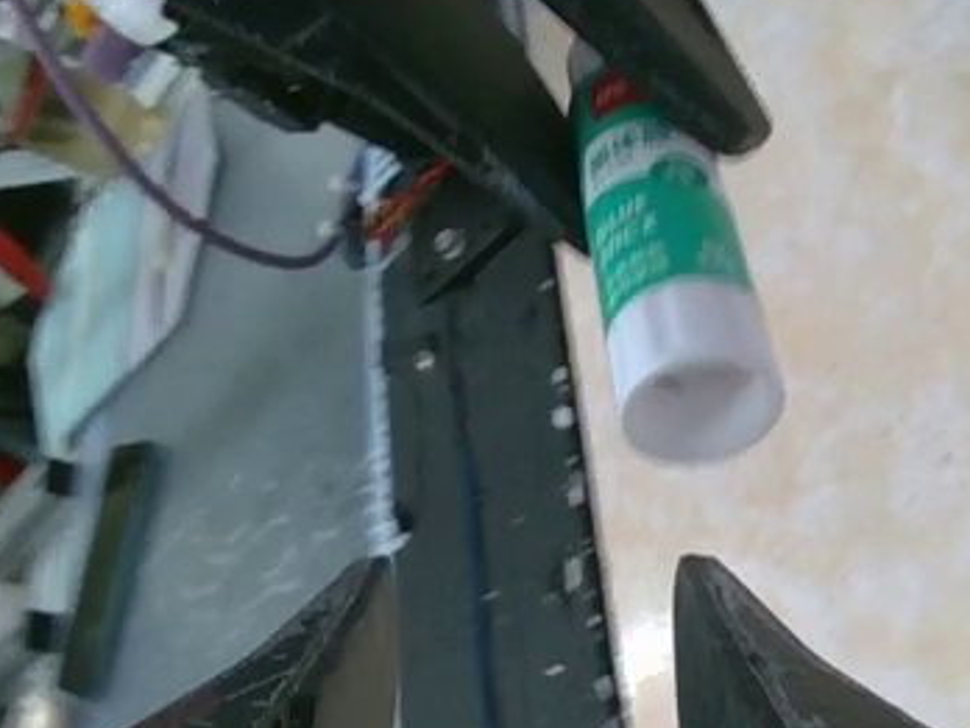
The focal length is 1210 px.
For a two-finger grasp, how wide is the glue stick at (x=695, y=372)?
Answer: 18mm
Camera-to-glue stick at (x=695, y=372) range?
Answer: 132mm
